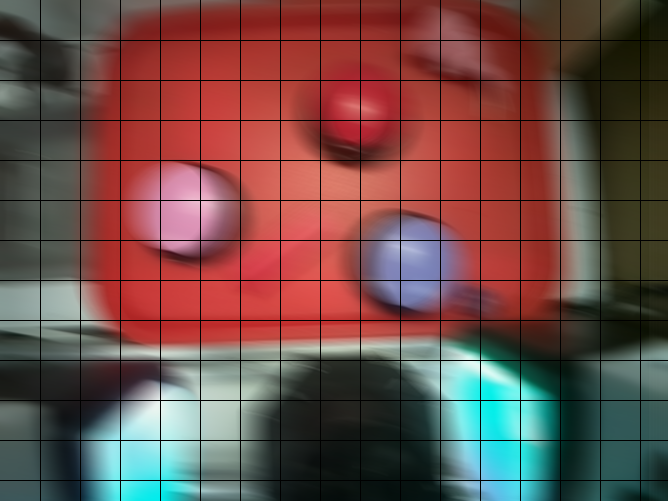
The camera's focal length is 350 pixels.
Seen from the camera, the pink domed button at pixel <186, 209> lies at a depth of 0.27 m.
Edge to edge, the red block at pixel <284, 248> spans 0.03 m.
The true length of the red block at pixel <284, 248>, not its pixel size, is 0.09 m.
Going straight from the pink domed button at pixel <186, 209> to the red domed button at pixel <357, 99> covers 0.16 m.
